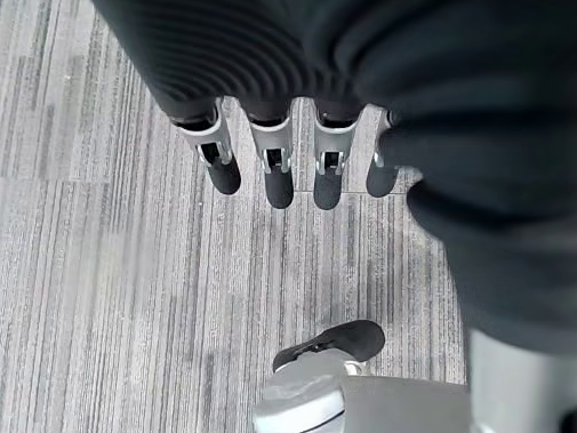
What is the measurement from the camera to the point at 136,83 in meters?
0.66

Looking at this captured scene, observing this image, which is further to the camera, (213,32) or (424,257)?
(424,257)

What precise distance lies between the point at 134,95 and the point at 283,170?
22.03 inches

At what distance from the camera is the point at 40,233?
0.62 m

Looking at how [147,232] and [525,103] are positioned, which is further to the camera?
[147,232]

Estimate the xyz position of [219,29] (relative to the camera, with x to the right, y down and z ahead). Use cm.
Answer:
(-1.2, -3.2, 6.7)

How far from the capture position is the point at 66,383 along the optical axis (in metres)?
0.57

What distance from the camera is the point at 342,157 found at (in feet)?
0.61

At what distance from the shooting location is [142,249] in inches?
23.70

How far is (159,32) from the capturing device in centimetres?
7.0

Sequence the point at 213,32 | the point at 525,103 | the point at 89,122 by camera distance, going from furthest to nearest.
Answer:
the point at 89,122
the point at 213,32
the point at 525,103

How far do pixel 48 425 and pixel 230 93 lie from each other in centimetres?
69.4

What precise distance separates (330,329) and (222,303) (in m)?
0.18

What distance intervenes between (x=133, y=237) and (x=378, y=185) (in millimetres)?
521

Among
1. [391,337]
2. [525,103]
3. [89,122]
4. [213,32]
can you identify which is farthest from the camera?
[89,122]

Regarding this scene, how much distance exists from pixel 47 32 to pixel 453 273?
84.6 cm

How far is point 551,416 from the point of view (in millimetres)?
60

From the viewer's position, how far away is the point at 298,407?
0.25 m

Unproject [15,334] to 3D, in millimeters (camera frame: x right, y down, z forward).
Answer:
(-440, 192, 592)

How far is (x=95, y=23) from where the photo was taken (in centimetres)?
69.1

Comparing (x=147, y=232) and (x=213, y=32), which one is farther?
(x=147, y=232)

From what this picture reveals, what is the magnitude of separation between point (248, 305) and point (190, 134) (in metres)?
0.46

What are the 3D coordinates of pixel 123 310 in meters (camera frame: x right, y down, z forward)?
(-0.264, 0.152, 0.585)
